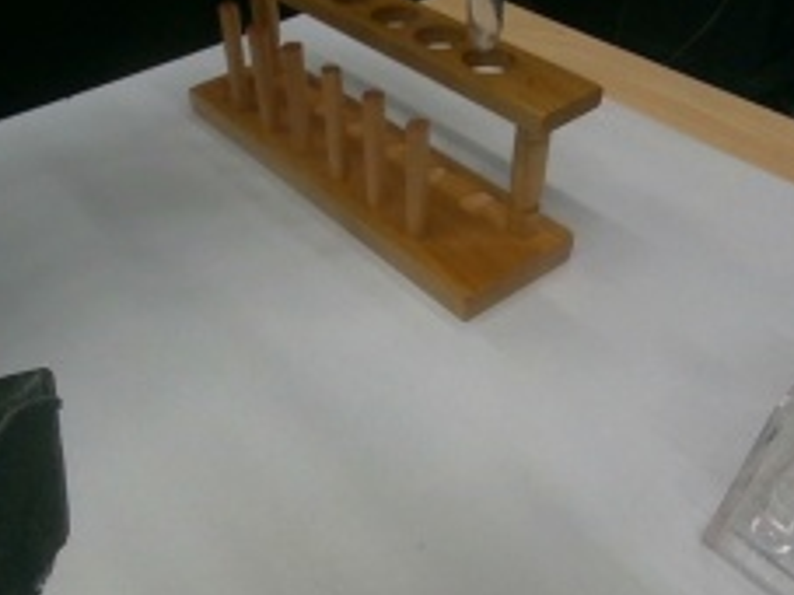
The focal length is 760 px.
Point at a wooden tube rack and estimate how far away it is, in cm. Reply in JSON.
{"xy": [456, 229], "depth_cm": 34.9}
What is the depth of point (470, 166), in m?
0.412
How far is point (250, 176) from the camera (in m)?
0.412
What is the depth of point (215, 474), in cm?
27.7
